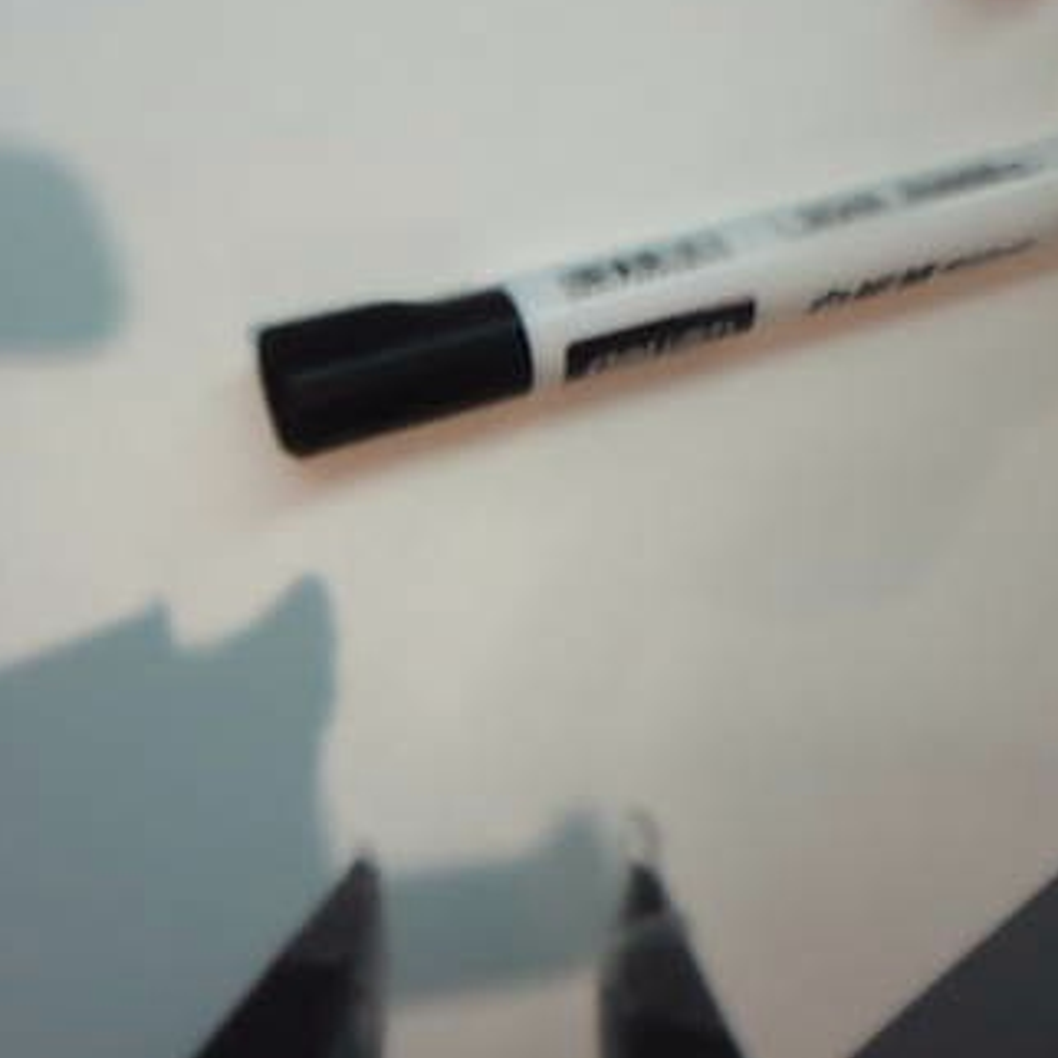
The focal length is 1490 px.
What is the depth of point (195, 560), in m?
0.181
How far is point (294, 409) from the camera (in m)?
0.174
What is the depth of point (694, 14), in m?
0.213
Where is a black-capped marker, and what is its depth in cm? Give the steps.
Pixel: (717, 284)
Endpoints: (719, 226), (747, 334)
Size in pixels = √((747 - 719)² + (334 - 226)²) = 112 px
True size ≈ 1.5 cm
Distance = focal length × true size / size in pixels = 1490 × 1.5 / 112 = 20.0 cm
